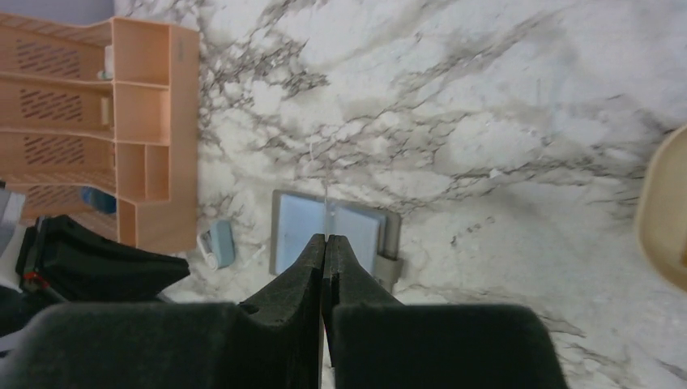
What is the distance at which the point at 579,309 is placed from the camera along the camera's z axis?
0.809 feet

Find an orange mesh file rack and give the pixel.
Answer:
[105,121]

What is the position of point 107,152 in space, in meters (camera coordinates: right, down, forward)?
(-0.478, -0.088, 0.696)

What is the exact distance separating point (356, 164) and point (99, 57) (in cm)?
59.8

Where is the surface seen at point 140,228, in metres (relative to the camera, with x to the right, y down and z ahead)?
(-0.280, 0.042, 0.475)

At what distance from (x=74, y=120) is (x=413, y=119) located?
66.5 centimetres

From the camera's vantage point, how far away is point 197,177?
532mm

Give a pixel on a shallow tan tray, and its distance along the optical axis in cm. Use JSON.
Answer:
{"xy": [668, 211], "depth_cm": 21.2}

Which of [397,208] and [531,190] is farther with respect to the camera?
[397,208]

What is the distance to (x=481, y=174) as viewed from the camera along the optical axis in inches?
10.97

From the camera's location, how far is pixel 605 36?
8.78 inches

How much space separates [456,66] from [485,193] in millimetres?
105

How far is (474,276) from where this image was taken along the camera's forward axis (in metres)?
0.29

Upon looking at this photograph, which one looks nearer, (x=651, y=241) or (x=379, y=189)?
(x=651, y=241)

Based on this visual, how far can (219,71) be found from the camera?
0.47m

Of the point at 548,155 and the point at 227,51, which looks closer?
the point at 548,155

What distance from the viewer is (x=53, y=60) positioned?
0.60 meters

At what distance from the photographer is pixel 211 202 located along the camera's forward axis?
0.52m

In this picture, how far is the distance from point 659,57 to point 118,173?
1.937 ft
